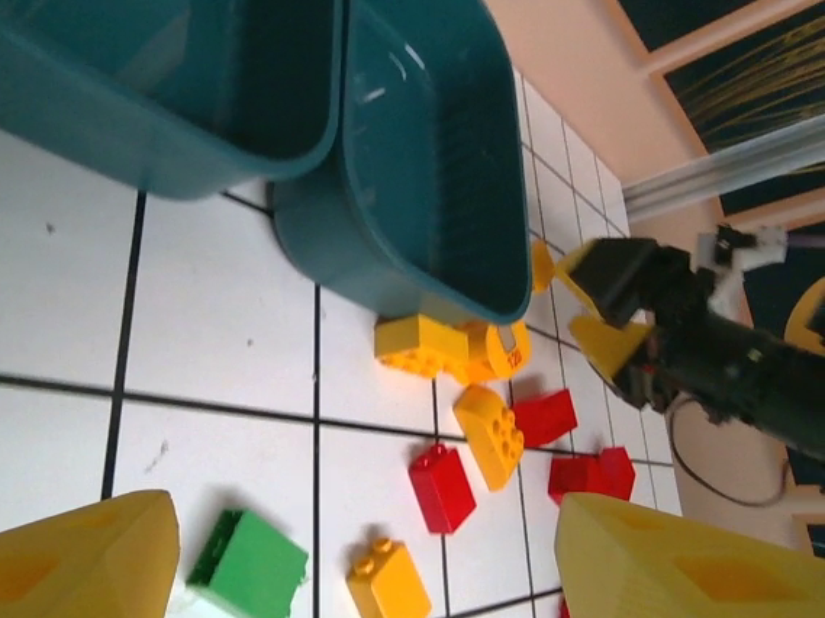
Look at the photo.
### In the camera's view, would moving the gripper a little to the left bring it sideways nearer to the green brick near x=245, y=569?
Yes

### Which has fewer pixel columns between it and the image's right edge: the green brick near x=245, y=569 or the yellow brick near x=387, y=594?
The yellow brick

